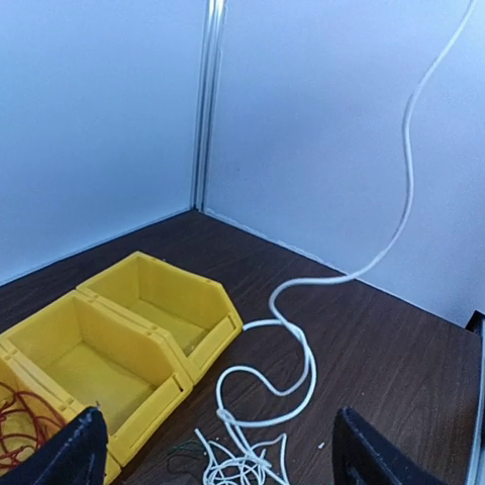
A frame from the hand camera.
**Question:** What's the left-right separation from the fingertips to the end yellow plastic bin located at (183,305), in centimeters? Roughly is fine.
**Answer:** 5 centimeters left or so.

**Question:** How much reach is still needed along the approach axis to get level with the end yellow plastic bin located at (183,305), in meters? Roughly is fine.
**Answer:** 0.33 meters.

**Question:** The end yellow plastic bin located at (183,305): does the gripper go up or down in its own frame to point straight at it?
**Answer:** Shift down.

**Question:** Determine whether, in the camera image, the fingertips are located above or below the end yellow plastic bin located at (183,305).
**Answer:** In the camera image, the fingertips are below the end yellow plastic bin located at (183,305).

